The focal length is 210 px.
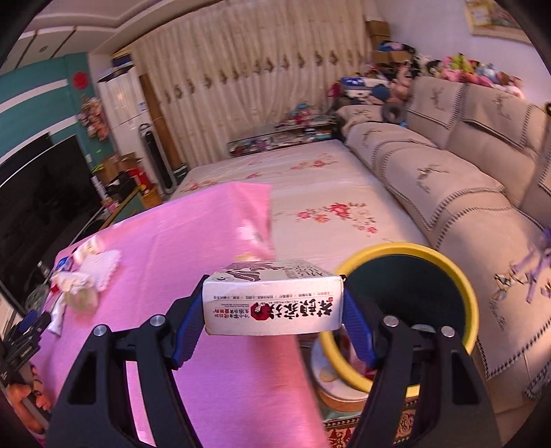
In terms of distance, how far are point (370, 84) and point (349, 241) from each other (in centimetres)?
169.3

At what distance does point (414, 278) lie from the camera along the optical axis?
0.288 meters

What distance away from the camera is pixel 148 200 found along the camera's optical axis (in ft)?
6.752

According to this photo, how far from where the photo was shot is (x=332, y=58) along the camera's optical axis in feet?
6.206

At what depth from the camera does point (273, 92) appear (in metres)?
2.272

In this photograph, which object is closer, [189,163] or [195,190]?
[195,190]

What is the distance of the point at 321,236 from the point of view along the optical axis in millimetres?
1037

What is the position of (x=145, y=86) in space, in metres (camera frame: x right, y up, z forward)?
(-1.637, 1.782, 1.897)

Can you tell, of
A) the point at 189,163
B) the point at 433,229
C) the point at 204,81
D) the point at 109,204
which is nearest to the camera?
the point at 433,229

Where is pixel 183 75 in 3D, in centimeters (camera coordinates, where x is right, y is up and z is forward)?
(-113.4, 189.5, 200.1)

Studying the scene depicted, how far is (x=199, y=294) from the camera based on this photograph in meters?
0.097

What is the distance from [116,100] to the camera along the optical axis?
5.336 ft

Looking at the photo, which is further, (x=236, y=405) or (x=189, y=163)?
(x=189, y=163)

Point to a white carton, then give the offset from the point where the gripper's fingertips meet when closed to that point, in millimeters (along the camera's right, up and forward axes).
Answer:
(274, 307), offset (-1, -2, -33)

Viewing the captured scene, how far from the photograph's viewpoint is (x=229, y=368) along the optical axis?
17.0 cm

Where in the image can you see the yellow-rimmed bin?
(461, 286)

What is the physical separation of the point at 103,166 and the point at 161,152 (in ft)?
2.502

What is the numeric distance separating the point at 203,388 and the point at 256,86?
2807mm

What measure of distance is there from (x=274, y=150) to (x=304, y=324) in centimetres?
232.3
